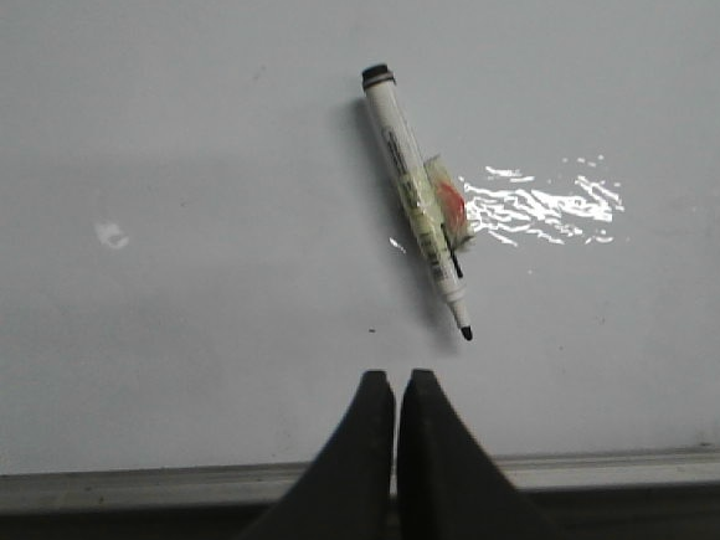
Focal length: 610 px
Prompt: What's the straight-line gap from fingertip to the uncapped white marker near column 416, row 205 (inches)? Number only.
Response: 6.5

